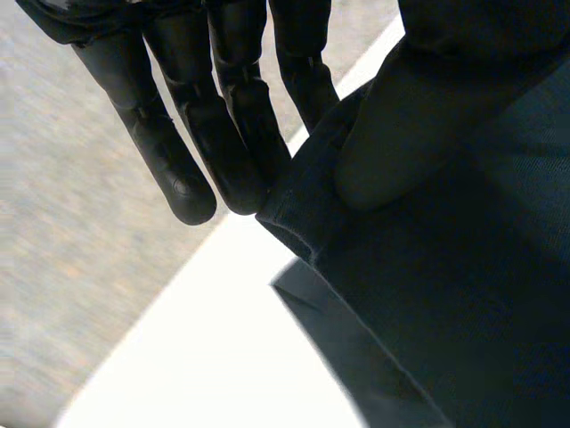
Prompt: i need the depth for the spot at pixel [60, 312]
Response: About 23 inches.

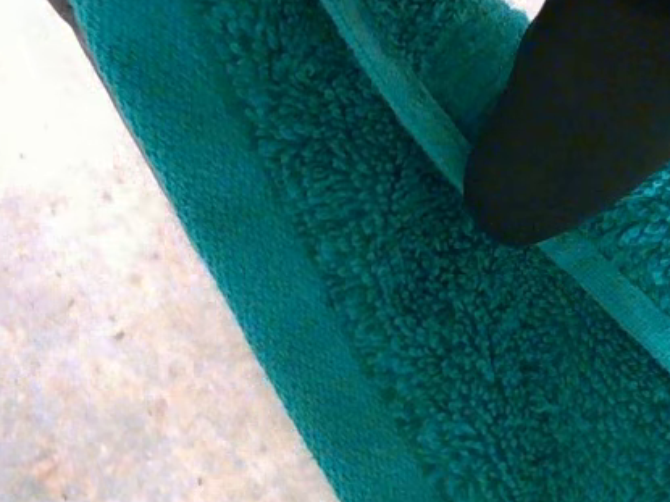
Prompt: i need the depth for the spot at pixel [50, 99]
Response: About 29 inches.

